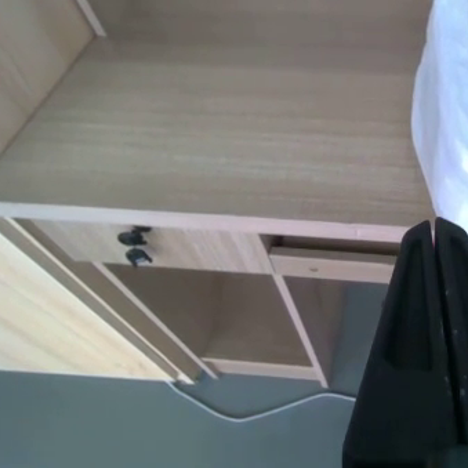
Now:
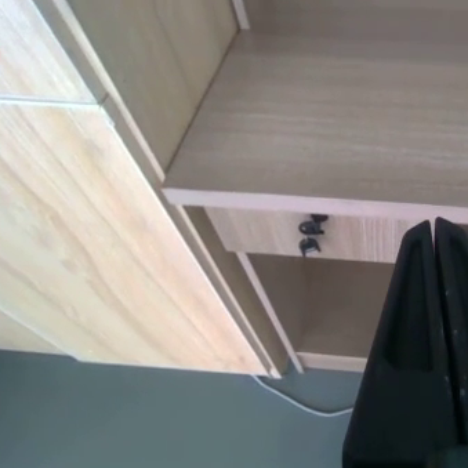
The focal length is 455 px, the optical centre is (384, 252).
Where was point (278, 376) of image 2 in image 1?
[189, 381]
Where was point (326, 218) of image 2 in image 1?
[149, 229]
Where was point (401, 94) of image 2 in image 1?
[237, 102]
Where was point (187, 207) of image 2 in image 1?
[16, 219]
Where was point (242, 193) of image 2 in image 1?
[50, 205]
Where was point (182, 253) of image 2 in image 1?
[27, 263]
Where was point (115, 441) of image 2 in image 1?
[21, 448]
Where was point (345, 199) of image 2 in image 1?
[152, 211]
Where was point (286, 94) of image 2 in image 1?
[122, 103]
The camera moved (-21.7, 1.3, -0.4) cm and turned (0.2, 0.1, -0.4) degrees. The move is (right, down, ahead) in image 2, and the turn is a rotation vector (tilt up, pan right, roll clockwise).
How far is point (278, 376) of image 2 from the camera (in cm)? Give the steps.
Same point in image 1: (189, 381)
Lens distortion: small
Corrected for the turn = (189, 381) rotated by (-0.2, -0.1, 0.4) degrees = (187, 381)
Disparity in x = 187 - 278 = -91 px
Pixels from centre = 187 - 384 = -197 px
Depth = (focal length * move right - pixels from centre * move ahead) / disparity = (455 * (-21.7) - (-197) * (-0.4)) / (-91) = (-9873.5 - 78.8) / (-91) = -9952.3 / (-91) = 109.4 cm
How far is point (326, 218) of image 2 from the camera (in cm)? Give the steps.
Same point in image 1: (149, 229)
Lens distortion: small
Corrected for the turn = (149, 229) rotated by (-0.2, -0.1, 0.4) degrees = (148, 229)
Disparity in x = 148 - 326 = -178 px
Pixels from centre = 148 - 384 = -236 px
Depth = (focal length * move right - pixels from centre * move ahead) / disparity = (455 * (-21.7) - (-236) * (-0.4)) / (-178) = (-9873.5 - 94.4) / (-178) = -9967.9 / (-178) = 56.0 cm
